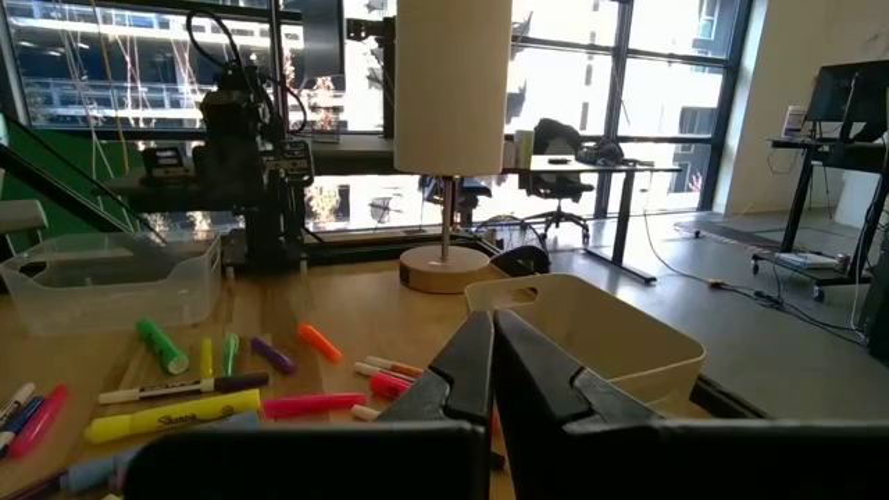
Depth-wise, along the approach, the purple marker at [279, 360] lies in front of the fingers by 29 cm.
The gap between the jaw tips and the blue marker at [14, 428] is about 43 cm.
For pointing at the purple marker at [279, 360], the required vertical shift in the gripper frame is down.
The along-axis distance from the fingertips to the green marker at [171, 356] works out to 28 cm.
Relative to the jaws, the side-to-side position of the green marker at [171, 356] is 29 cm to the left.
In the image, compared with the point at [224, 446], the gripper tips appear higher.
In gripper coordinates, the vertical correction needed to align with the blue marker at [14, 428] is 19 cm down.
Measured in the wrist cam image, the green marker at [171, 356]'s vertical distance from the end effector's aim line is 19 cm down.
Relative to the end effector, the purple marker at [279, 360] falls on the left.
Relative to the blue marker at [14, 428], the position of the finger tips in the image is higher.
